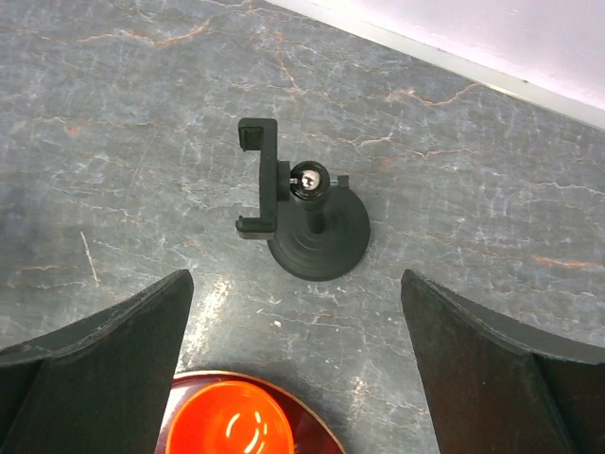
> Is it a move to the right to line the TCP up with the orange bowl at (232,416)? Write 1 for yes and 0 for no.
0
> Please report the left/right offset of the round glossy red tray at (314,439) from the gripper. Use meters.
right by 0.015 meters
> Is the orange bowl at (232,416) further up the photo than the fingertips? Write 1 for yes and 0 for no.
0
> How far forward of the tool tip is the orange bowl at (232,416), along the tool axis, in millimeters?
7 millimeters
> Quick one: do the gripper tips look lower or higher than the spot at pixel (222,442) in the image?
higher
